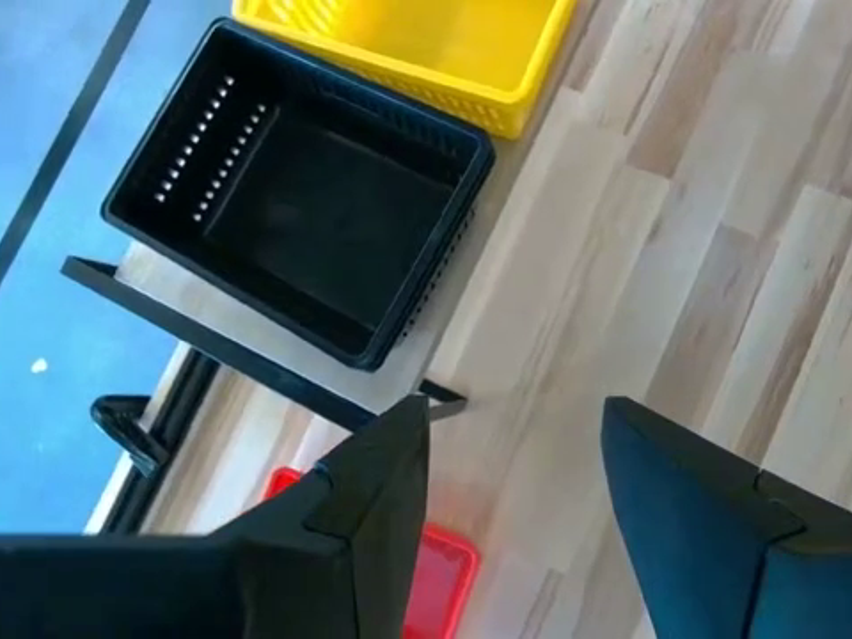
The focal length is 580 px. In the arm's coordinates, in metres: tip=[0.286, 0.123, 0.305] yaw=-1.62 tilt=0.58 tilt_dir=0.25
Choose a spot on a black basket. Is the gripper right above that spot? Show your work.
Black basket: pixel (299, 185)
Spot straight below the gripper: (576, 438)
Offset right in the image ≈ -0.135 m
Offset up in the image ≈ 0.133 m
Image right, in the arm's axes = (cos(yaw), sin(yaw)) = (cos(-1.62), sin(-1.62)) = (-0.049, -0.999)
Image up, in the arm's axes = (-sin(yaw), cos(yaw)) = (0.999, -0.049)
Move = offset right × image right + offset up × image up = -0.135 × (-0.049, -0.999) + 0.133 × (0.999, -0.049) = (0.139, 0.128) m
New position = tip + move = (0.286, 0.123) + (0.139, 0.128) = (0.425, 0.251) m
Length of the move = √(0.139² + 0.128²) = 0.189 m
Lined up (within 0.02 m)? 0.189 ≥ 0.02, so no
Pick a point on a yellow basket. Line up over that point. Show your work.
Yellow basket: pixel (460, 52)
Spot straight below the gripper: (576, 438)
Offset right in the image ≈ -0.050 m
Offset up in the image ≈ 0.212 m
Image right, in the arm's axes = (cos(yaw), sin(yaw)) = (cos(-1.62), sin(-1.62)) = (-0.049, -0.999)
Image up, in the arm's axes = (-sin(yaw), cos(yaw)) = (0.999, -0.049)
Move = offset right × image right + offset up × image up = -0.050 × (-0.049, -0.999) + 0.212 × (0.999, -0.049) = (0.214, 0.040) m
New position = tip + move = (0.286, 0.123) + (0.214, 0.040) = (0.500, 0.163) m
Length of the move = √(0.214² + 0.040²) = 0.218 m
Lined up before moving (within 0.02 m)? 0.218 ≥ 0.02, so no
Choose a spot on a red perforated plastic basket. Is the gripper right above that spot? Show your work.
Red perforated plastic basket: pixel (444, 565)
Spot straight below the gripper: (576, 438)
Offset right in the image ≈ -0.098 m
Offset up in the image ≈ -0.090 m
Image right, in the arm's axes = (cos(yaw), sin(yaw)) = (cos(-1.62), sin(-1.62)) = (-0.049, -0.999)
Image up, in the arm's axes = (-sin(yaw), cos(yaw)) = (0.999, -0.049)
Move = offset right × image right + offset up × image up = -0.098 × (-0.049, -0.999) + (-0.090) × (0.999, -0.049) = (-0.085, 0.102) m
New position = tip + move = (0.286, 0.123) + (-0.085, 0.102) = (0.201, 0.225) m
Length of the move = √((-0.085)² + 0.102²) = 0.133 m
Lined up (within 0.02 m)? 0.133 ≥ 0.02, so no
